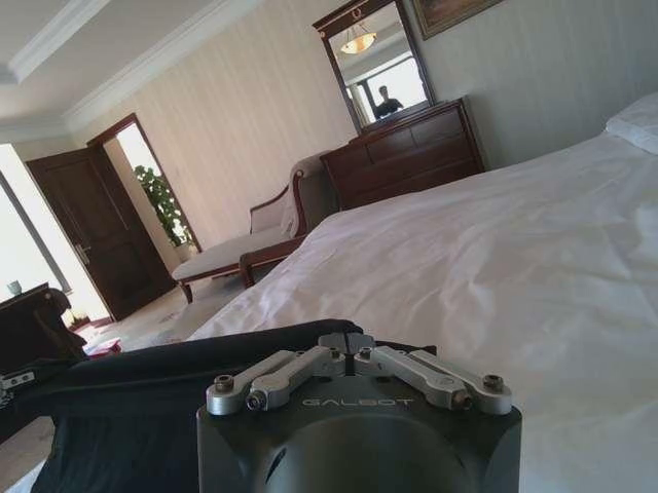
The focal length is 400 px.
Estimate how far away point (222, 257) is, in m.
3.876
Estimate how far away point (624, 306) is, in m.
0.467
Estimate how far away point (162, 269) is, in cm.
536.6
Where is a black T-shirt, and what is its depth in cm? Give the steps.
Position in the image: (389, 107)
Edges: (376, 113), (399, 102)
Apparent span = √((399 - 376)² + (113 - 102)²) = 25 px
Real span ≈ 21.0 cm
Depth = focal length × real span / apparent span = 400 × 21.0 / 25 = 336.0 cm
